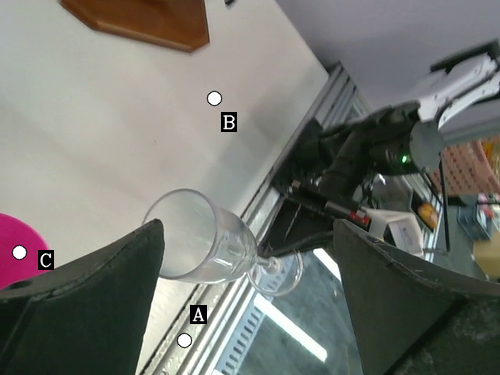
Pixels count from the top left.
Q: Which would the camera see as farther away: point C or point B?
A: point B
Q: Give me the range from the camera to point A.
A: about 410 millimeters
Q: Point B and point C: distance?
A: about 376 millimeters
